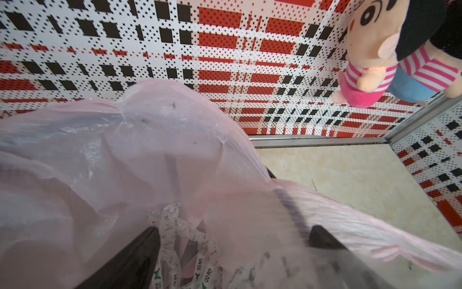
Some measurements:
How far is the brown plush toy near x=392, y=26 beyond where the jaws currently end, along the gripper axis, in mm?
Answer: 181 millimeters
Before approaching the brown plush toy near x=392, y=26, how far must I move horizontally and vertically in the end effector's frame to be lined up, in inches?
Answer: 7.8 inches right, then 4.6 inches up
